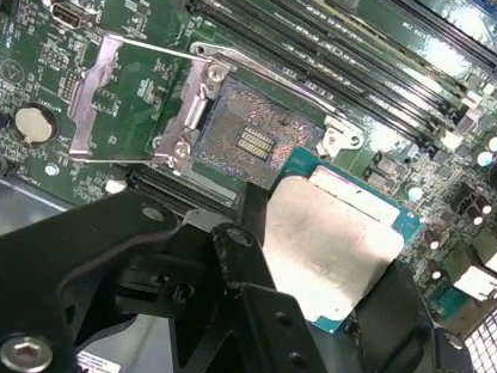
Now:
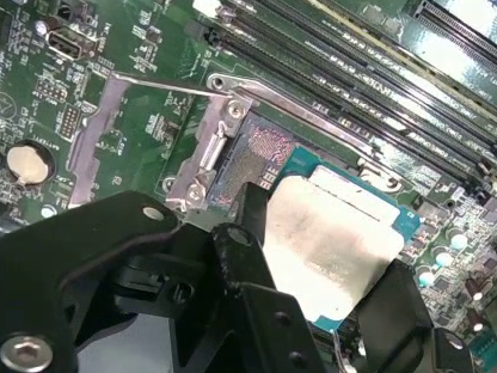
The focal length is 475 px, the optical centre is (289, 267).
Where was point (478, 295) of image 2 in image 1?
[434, 244]
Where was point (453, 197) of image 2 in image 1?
[409, 154]
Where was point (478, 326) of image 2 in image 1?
[436, 274]
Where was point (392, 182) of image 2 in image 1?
[354, 140]
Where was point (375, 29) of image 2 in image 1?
[333, 1]
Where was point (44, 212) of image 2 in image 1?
[48, 169]
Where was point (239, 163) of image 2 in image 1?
[219, 123]
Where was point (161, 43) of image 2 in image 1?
[150, 15]
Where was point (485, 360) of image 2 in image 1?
[445, 307]
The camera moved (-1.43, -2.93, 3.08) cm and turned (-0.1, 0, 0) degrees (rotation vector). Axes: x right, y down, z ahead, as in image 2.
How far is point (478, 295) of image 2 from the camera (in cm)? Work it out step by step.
Same point in image 1: (434, 244)
Lens distortion: small
Without the rotation = (434, 244) rotated by (0.1, 0, 0) degrees = (434, 243)
Shift in y = 243 − 295 = -52 px
Pixels from centre = 243 − 267 = -24 px
Depth = (focal length × move down − pixels from centre × move ahead) ÷ shift = (475 × (-2.93) − (-24) × 3.08) ÷ (-52) = (-1391.75 − (-73.92)) ÷ (-52) = -1317.83 ÷ (-52) = 25.3 cm
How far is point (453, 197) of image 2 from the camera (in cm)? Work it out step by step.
Same point in image 1: (409, 154)
Lens distortion: small
Without the rotation = (409, 154) rotated by (0.1, 0, 0) degrees = (409, 153)
Shift in x = 409 − 453 = -44 px
Pixels from centre = 409 − 289 = 120 px
Depth = (focal length × move right − pixels from centre × move ahead) ÷ shift = (475 × (-1.43) − 120 × 3.08) ÷ (-44) = (-679.25 − 369.6) ÷ (-44) = -1048.85 ÷ (-44) = 23.8 cm
